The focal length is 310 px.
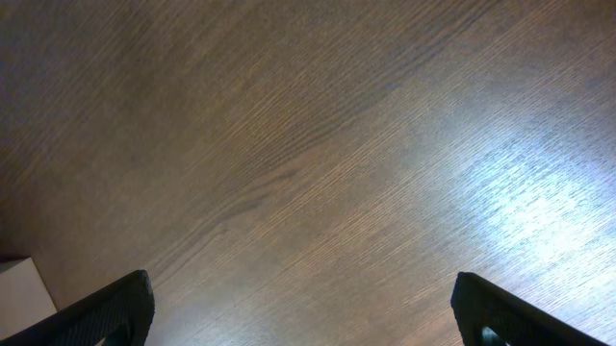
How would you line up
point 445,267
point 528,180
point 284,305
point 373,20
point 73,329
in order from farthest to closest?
point 284,305 → point 445,267 → point 528,180 → point 373,20 → point 73,329

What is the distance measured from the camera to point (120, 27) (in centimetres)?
27.3

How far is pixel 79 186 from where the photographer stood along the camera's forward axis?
0.318 m

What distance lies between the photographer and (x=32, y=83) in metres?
0.292

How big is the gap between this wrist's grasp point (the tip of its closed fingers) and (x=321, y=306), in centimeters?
26.6

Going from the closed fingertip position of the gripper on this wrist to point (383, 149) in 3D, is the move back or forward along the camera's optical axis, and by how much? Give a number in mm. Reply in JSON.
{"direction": "forward", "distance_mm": 192}

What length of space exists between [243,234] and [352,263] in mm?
117

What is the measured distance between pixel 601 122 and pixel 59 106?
1.619 feet

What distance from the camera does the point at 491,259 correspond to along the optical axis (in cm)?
30.9

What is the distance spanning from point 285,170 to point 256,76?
90mm

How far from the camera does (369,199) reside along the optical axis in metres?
0.301

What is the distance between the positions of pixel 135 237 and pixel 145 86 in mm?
158

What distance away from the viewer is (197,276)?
0.337 meters

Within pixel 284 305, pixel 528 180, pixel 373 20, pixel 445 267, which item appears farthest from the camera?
pixel 284 305

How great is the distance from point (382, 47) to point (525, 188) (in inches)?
7.33

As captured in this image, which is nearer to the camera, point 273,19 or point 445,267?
point 273,19

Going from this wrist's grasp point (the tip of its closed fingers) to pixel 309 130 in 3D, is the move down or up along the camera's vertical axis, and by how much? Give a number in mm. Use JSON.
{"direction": "up", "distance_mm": 73}

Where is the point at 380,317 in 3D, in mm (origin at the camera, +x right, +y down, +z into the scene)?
(82, 158, 336)

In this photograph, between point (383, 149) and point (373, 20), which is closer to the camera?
point (373, 20)

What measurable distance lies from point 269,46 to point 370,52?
8.7 centimetres

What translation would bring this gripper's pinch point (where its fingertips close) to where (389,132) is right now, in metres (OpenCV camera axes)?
(0.076, -0.071, 0.188)

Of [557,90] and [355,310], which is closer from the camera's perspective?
[557,90]

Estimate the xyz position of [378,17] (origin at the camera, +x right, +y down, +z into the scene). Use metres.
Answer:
(0.061, -0.128, 0.258)

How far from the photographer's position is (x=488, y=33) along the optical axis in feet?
0.838

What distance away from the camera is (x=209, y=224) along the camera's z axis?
0.319 m

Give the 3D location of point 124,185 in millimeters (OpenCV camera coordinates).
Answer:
(-182, 13, 314)

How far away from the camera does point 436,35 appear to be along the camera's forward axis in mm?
259
